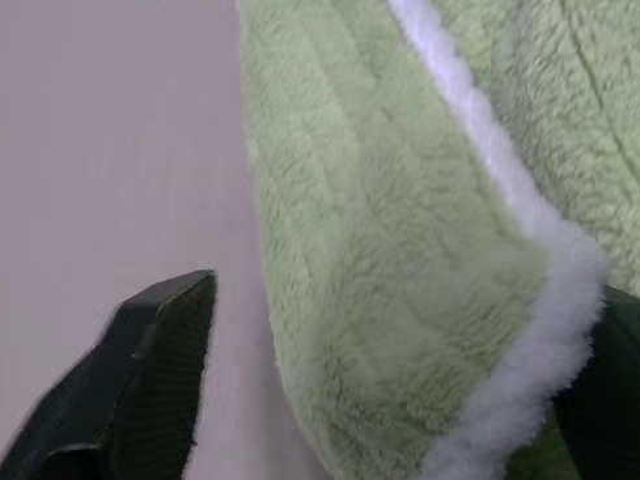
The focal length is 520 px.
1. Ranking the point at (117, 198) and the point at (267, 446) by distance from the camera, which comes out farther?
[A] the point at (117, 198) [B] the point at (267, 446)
[A]
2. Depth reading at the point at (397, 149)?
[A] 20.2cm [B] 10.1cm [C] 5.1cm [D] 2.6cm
[B]
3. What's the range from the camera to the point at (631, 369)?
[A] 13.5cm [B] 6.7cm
[B]
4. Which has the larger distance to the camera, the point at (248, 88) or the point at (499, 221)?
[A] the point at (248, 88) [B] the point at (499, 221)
[A]
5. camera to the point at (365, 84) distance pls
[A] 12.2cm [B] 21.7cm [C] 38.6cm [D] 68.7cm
[A]
